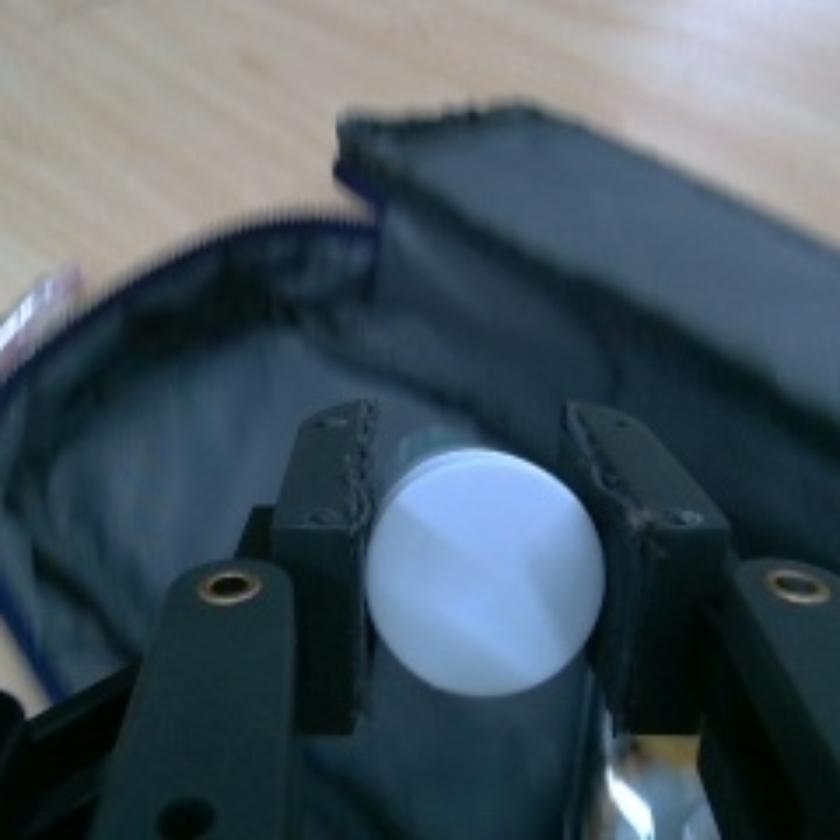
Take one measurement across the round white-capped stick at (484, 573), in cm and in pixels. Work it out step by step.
Real span: about 2.6 cm
Edge pixels: (447, 686), (522, 461)
Span in the image = sqrt((522 - 447)^2 + (686 - 461)^2) = 237 px
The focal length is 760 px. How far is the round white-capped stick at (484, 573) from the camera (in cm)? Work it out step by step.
Depth = focal length * real span / span in the image = 760 * 2.6 / 237 = 8.3 cm
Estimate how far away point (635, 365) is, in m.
0.161
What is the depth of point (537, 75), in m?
0.289
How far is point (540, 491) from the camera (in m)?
0.087
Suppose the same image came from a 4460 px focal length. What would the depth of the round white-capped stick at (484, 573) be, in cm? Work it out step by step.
Depth = focal length * real span / span in the image = 4460 * 2.6 / 237 = 48.9 cm
